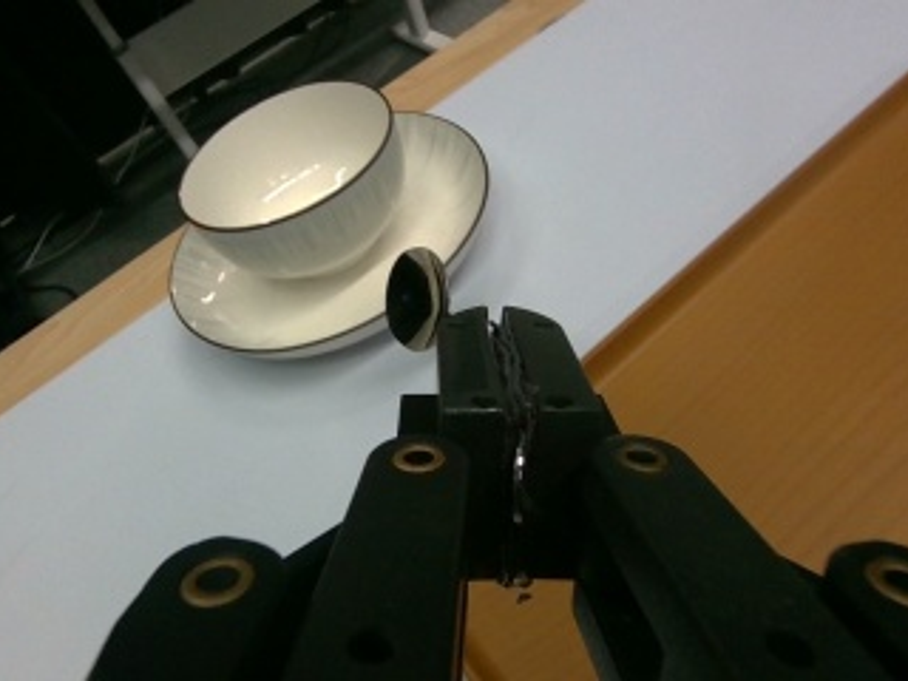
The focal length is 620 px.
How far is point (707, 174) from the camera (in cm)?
31.2
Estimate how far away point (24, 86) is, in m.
1.352
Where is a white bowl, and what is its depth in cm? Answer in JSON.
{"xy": [288, 194], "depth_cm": 34.9}
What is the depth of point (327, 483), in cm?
26.4
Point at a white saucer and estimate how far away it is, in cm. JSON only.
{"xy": [268, 319], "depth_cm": 32.2}
